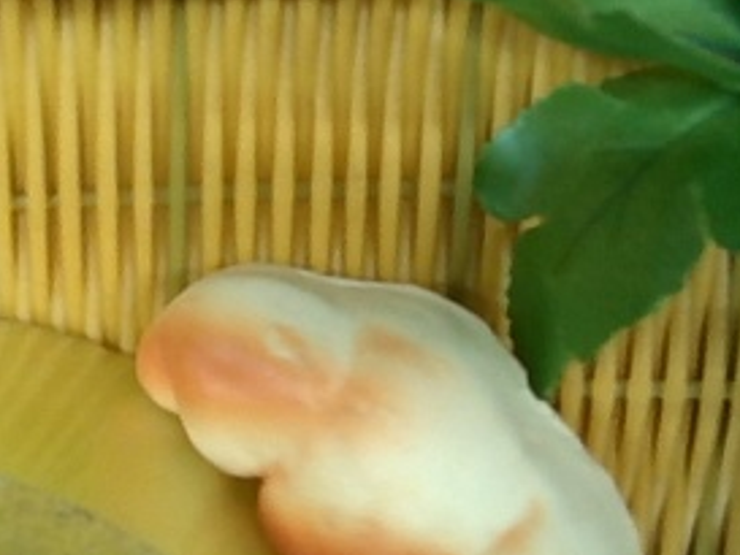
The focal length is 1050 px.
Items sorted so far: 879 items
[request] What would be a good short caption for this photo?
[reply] Pale, orange-tinged lump by woven wicker
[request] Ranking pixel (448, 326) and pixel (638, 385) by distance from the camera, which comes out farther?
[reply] Pixel (638, 385)
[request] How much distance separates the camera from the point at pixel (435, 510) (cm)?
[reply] ~13.9 centimeters
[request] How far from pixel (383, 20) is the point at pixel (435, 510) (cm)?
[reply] ~7.0 centimeters
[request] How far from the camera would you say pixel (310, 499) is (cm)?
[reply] ~14.1 centimeters
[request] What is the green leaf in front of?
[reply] The yellow woven wicker
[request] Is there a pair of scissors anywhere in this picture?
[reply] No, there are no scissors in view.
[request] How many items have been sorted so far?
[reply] 879 items
